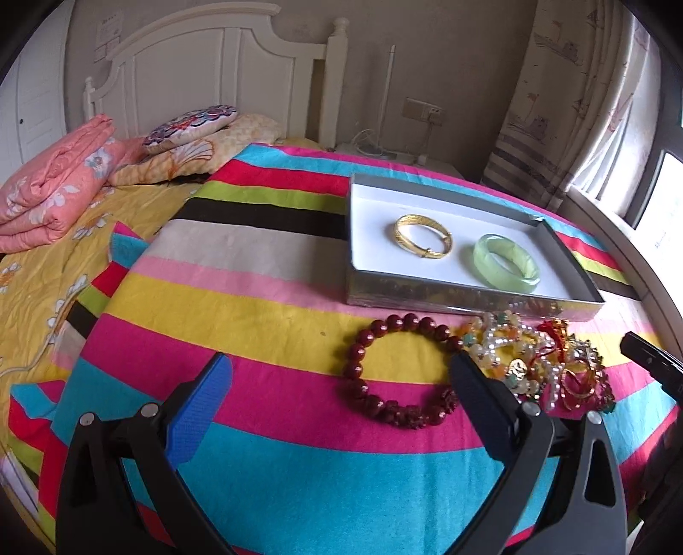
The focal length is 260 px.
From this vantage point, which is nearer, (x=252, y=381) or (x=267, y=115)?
(x=252, y=381)

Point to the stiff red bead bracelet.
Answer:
(396,371)

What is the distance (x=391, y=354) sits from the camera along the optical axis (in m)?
0.158

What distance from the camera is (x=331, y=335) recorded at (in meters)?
0.164

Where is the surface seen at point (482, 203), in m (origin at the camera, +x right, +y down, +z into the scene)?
(0.184, -0.101, 0.295)

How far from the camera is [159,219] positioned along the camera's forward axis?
0.518 meters

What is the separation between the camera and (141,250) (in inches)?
13.85

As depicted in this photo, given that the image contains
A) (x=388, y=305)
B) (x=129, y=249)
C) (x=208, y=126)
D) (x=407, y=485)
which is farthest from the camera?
(x=208, y=126)

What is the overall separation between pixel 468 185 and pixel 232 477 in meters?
0.507

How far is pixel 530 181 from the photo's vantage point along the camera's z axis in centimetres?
68.2

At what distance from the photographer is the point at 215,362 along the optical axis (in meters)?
0.096

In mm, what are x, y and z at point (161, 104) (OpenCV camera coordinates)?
(-866, -853, 829)

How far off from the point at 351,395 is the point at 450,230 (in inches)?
8.58

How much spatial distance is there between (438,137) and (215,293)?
3.692 ft

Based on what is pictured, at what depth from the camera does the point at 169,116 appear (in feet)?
2.889

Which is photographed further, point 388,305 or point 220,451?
point 388,305

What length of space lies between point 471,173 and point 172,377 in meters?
1.285

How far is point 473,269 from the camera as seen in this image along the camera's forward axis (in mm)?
228
